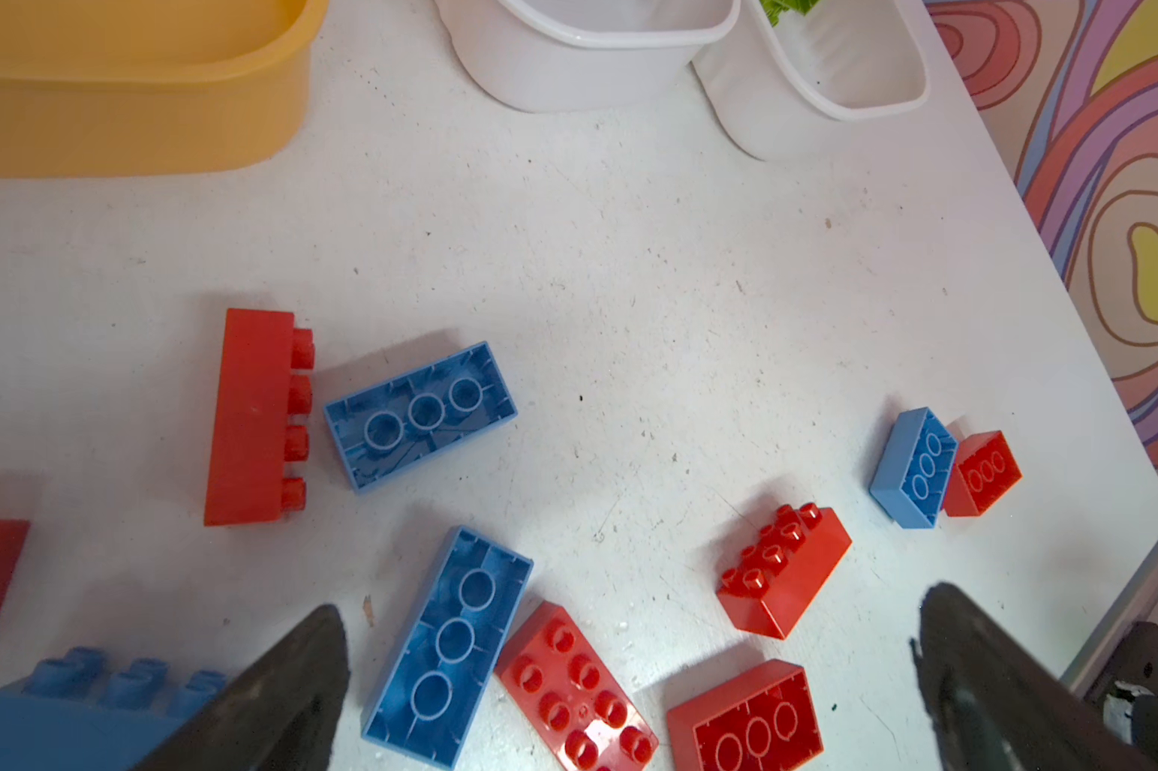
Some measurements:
Which direction, left or right, in the image should the blue brick at pixel (914,468) be carried to place it onto the red lego at pixel (594,730)?
left

When rendering a z-buffer whose values increase with distance from the camera, which has the larger value, the blue lego at pixel (419,712) or the blue brick at pixel (914,468)?
the blue brick

If the blue brick at pixel (914,468) is the target, which direction of camera turn would worsen the aim, left or right?
left

Excluding the object nearer the right edge of the view, which one remains, the red lego at pixel (594,730) or the blue lego at pixel (419,712)?
the blue lego

